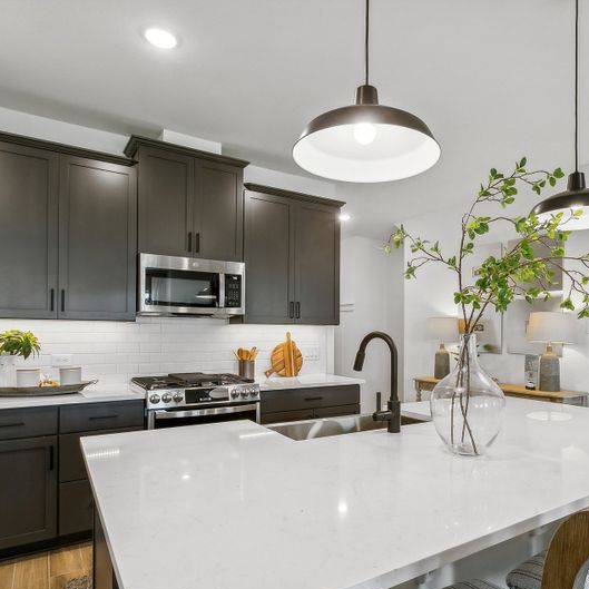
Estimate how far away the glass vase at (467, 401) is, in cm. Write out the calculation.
Endpoints: (472, 332), (461, 455)
Physical size ≈ 36.5 cm
Size in pixels = √((472 − 461)² + (455 − 332)²) = 123 px
Focal length ≈ 480 px
Distance from the camera = focal length × physical size / size in pixels = 480 × 36.5 / 123 = 142.4 cm
